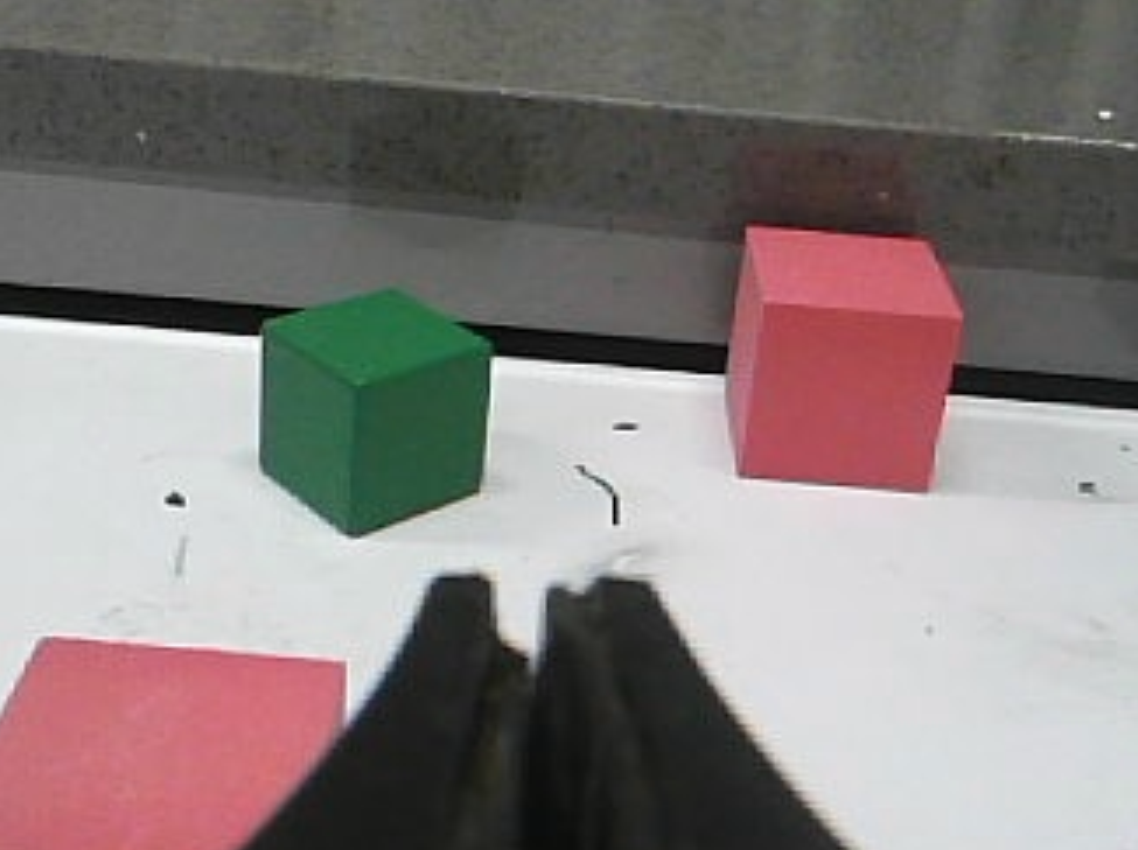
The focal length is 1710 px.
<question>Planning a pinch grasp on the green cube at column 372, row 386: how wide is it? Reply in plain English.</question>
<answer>In reality, the green cube at column 372, row 386 is 0.06 metres wide.</answer>
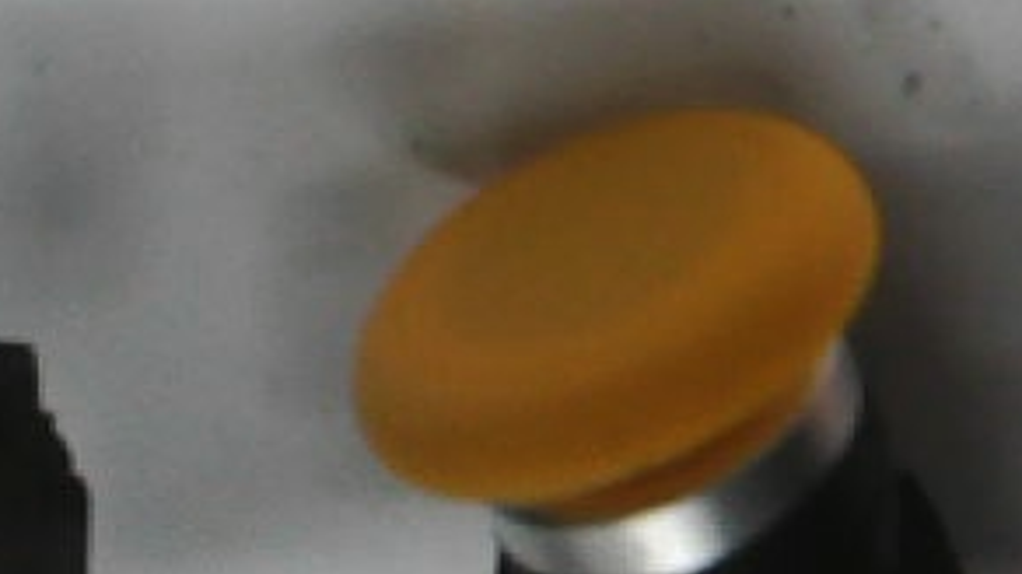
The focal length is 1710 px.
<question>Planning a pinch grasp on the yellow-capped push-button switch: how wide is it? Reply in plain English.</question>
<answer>In reality, the yellow-capped push-button switch is 0.04 metres wide.</answer>
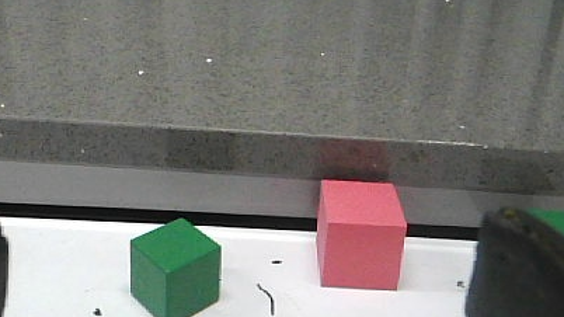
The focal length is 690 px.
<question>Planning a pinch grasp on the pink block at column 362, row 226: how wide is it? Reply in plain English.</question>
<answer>In reality, the pink block at column 362, row 226 is 0.06 metres wide.</answer>
